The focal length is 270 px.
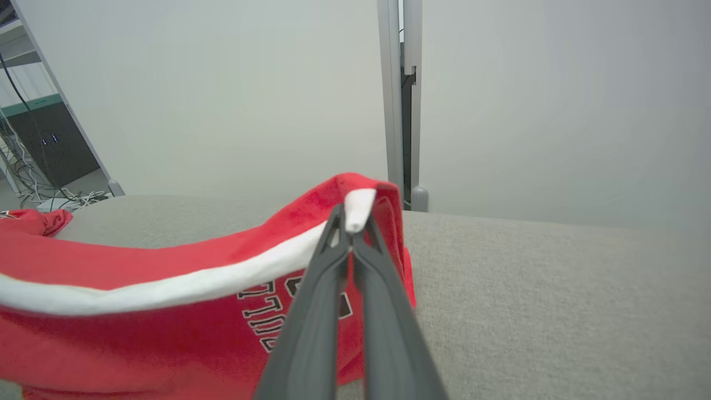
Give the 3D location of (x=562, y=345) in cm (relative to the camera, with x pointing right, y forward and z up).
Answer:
(14.3, 18.0, -10.2)

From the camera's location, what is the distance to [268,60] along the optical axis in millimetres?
582

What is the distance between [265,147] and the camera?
2.269 feet

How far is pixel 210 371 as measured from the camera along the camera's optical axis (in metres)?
0.15

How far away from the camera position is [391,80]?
538mm

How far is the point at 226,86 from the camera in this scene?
63.9 centimetres

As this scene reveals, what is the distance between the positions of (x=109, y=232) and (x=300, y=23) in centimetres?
48.9

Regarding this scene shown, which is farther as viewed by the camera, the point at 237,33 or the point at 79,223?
the point at 237,33

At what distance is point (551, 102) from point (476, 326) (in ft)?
1.53

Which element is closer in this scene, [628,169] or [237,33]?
[628,169]

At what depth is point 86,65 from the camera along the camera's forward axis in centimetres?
72.3

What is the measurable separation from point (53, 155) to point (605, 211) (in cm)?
256.8

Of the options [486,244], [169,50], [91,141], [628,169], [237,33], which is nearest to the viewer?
[486,244]

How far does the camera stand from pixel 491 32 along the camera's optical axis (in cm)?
45.5

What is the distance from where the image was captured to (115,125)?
2.632 ft

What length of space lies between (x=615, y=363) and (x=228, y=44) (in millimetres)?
756

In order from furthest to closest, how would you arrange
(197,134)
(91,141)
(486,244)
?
(91,141) > (197,134) > (486,244)

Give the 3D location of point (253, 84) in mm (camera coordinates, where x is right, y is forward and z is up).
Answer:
(-231, 618, 257)

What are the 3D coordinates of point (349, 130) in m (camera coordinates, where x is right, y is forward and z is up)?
(-0.012, 0.612, 0.148)

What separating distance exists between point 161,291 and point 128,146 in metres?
0.98

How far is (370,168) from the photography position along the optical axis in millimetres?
641

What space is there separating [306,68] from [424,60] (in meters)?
0.24

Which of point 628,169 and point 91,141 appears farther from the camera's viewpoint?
point 91,141
